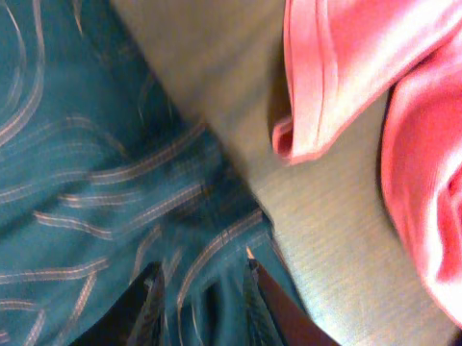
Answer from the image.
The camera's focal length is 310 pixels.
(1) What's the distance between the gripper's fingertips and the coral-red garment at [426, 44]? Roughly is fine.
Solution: 5 in
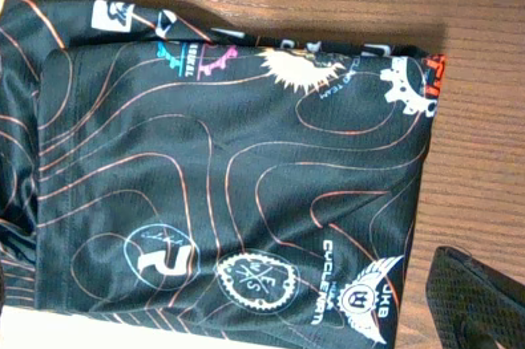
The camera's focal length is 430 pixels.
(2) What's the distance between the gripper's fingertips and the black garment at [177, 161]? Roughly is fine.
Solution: 5 in
